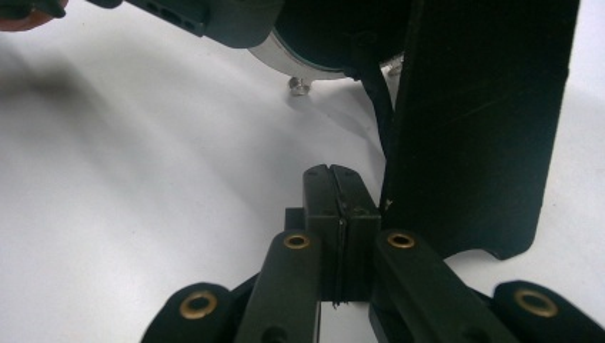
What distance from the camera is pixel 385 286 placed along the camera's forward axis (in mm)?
66

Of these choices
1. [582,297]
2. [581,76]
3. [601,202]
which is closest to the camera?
[582,297]

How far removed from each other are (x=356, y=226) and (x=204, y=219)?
7.7cm

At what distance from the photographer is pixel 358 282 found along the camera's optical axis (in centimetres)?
7.8

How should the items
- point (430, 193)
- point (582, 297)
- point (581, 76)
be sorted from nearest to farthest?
point (430, 193), point (582, 297), point (581, 76)

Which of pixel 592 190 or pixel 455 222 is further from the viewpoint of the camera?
pixel 592 190

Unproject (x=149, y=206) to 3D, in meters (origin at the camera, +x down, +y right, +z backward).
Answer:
(0.015, -0.066, -0.134)

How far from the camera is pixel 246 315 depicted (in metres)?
0.049

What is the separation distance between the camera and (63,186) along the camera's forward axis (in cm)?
13.9

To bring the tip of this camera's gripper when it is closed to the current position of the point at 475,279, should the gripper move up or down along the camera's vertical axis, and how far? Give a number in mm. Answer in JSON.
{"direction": "down", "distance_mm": 34}

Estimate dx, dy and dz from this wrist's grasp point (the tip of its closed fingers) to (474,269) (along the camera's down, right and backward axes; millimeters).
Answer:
(31, 57, -5)

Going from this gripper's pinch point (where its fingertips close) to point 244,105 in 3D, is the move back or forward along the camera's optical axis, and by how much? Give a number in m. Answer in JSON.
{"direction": "forward", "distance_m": 0.053}

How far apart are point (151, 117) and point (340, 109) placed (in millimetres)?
99

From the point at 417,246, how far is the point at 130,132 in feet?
0.486

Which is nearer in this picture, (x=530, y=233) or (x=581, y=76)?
(x=530, y=233)

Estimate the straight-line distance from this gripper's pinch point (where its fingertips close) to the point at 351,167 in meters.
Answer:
0.033

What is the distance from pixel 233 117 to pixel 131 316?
98 mm

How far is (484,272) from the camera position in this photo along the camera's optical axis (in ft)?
0.385

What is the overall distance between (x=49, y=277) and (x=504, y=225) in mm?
175

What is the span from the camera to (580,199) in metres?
0.133

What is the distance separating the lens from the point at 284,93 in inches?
6.70

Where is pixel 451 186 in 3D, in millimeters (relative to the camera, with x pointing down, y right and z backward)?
(4, 43, -89)

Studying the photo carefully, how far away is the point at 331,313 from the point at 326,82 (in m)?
0.122

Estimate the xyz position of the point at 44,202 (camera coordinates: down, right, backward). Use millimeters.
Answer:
(14, -113, -135)

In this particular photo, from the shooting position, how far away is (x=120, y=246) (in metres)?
0.124

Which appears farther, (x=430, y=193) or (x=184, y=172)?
(x=184, y=172)

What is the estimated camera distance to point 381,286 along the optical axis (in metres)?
0.068
